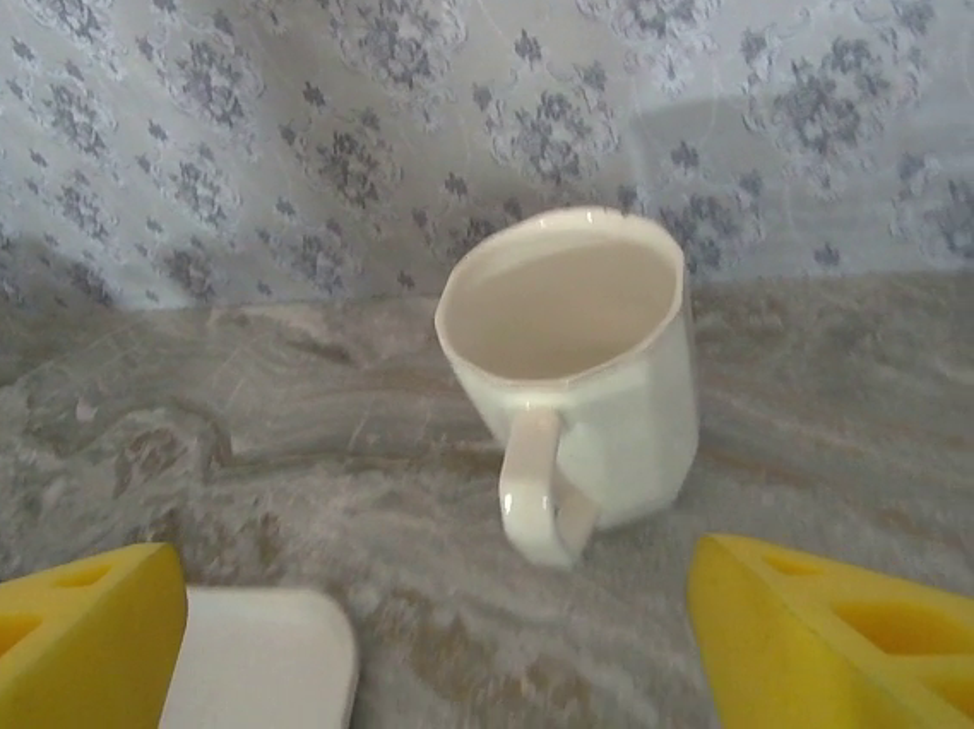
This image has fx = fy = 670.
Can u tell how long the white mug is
Approximately 0.123 m.
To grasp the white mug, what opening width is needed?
Approximately 0.071 m.
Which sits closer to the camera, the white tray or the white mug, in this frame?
The white mug.
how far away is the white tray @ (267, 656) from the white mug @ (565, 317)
Approximately 0.192 m.
